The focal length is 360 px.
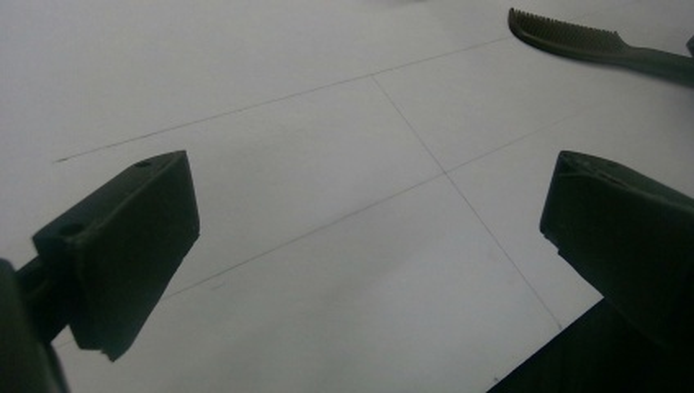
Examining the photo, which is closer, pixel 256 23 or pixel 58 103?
pixel 58 103

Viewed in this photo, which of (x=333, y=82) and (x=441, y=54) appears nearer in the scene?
(x=333, y=82)

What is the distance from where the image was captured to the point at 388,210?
205 millimetres

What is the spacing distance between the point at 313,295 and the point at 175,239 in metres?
0.104

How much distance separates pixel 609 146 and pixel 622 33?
0.563 ft

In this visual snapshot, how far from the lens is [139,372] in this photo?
0.471 feet

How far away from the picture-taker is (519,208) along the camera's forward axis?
0.224 meters

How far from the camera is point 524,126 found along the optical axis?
26.1 cm

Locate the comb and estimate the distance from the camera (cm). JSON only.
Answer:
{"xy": [573, 41], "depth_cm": 32.2}

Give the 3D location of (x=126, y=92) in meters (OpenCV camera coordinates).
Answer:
(-0.132, -0.062, 0.211)

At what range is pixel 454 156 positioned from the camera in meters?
0.235

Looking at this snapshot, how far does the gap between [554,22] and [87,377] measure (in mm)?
428

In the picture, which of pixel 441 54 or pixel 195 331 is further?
pixel 441 54

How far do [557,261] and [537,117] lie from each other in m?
0.117

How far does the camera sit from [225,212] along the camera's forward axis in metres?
0.185

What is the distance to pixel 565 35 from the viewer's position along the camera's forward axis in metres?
0.325

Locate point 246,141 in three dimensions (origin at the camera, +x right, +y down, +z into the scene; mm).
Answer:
(-60, -33, 210)

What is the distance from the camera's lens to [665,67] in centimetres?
32.6
